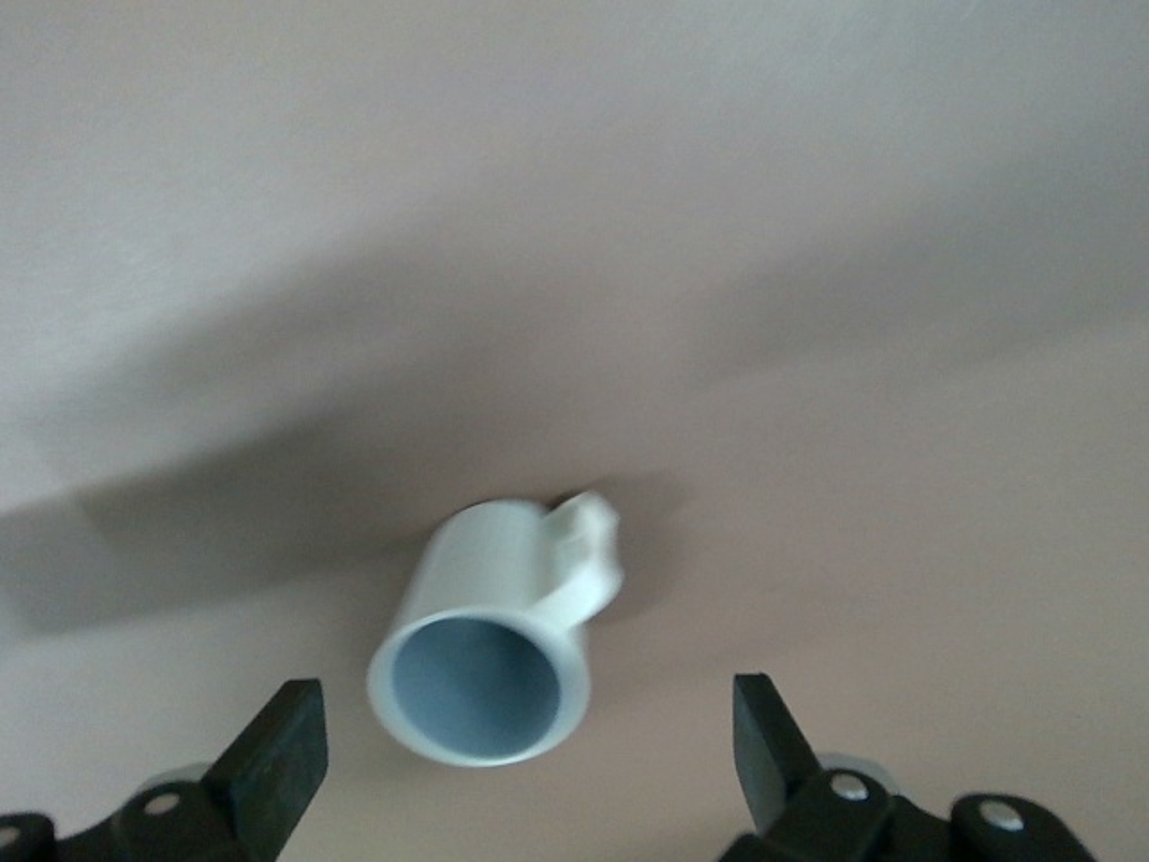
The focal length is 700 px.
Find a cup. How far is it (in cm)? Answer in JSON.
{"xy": [480, 636], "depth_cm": 32.9}
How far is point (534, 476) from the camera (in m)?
0.357
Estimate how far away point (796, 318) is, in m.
0.320
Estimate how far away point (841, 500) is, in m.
0.355
